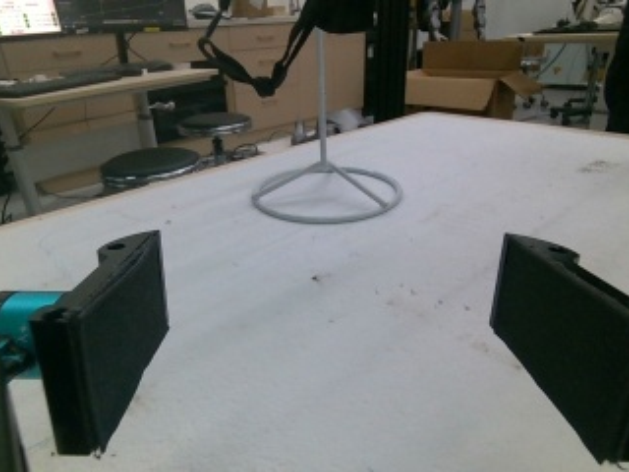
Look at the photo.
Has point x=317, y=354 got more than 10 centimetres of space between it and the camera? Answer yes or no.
Yes.
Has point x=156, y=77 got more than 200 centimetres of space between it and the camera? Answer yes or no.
No.
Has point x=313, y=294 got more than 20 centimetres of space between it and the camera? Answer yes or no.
Yes.
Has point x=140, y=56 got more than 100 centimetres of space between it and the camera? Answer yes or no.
Yes.
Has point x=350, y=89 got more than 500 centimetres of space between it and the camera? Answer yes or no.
No.
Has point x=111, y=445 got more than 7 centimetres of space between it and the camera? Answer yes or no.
Yes.
